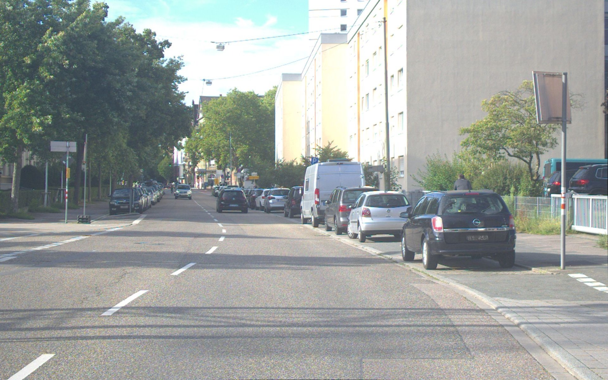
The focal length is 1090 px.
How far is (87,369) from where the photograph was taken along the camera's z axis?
8794mm

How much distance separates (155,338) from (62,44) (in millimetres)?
36362

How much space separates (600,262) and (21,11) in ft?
105

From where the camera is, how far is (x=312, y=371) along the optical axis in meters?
8.67

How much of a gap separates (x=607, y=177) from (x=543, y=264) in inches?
784

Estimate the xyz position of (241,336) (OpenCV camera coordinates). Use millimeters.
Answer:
(-602, 1485, 10775)

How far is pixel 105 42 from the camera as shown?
4674 cm

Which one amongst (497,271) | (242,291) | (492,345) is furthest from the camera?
(497,271)

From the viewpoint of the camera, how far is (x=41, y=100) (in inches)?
1799

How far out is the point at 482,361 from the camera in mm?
9235

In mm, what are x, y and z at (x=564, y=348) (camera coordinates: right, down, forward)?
(2349, 1449, 9726)

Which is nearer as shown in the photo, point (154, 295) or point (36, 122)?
point (154, 295)

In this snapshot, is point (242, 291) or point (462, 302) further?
point (242, 291)

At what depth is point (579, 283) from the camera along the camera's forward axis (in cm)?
1693

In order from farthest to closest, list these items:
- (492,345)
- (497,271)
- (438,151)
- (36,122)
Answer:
(438,151) → (36,122) → (497,271) → (492,345)

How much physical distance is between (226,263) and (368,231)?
10.6m

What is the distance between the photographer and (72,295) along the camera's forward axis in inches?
581

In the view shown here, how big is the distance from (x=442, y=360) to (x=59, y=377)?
10.4 ft

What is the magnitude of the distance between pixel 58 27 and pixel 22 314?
118 feet

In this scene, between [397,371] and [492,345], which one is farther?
[492,345]

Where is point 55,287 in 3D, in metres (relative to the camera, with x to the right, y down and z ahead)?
(-3.69, 1.51, 16.27)

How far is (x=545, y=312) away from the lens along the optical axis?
1314 centimetres

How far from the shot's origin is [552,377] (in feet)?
27.9
